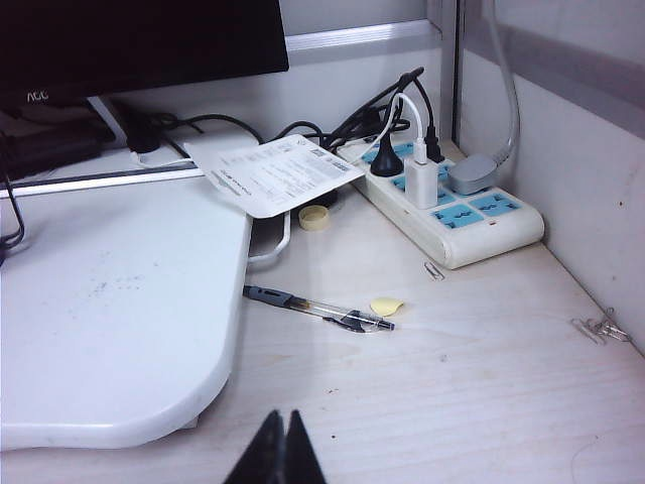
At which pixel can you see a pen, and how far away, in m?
(318, 308), 0.363 m

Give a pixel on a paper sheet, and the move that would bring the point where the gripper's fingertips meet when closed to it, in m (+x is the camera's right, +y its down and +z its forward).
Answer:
(277, 174), offset (-0.041, -0.102, 0.359)

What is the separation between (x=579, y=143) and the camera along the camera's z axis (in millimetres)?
339

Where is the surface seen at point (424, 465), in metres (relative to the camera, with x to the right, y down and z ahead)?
(0.052, 0.121, 0.247)

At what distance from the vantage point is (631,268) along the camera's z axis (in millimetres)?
299

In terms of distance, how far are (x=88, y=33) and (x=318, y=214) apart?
0.957ft

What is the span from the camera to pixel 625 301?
0.308 metres

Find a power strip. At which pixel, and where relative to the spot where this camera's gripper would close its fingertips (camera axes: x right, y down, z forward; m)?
(449,196), offset (0.123, -0.079, 0.334)

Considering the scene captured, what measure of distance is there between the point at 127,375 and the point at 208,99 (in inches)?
16.95

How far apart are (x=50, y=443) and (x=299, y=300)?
0.623 ft

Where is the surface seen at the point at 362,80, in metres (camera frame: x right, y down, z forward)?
(0.044, -0.206, 0.591)

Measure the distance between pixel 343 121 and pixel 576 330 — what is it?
1.316 ft

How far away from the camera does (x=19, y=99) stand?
491mm

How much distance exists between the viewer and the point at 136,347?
0.268 meters

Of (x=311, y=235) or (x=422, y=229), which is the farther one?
(x=311, y=235)

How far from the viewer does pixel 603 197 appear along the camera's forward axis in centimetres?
31.9

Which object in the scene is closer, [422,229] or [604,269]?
[604,269]

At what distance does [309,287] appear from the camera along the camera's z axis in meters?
0.387

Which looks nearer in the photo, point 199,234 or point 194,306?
point 194,306

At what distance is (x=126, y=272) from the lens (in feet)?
1.115
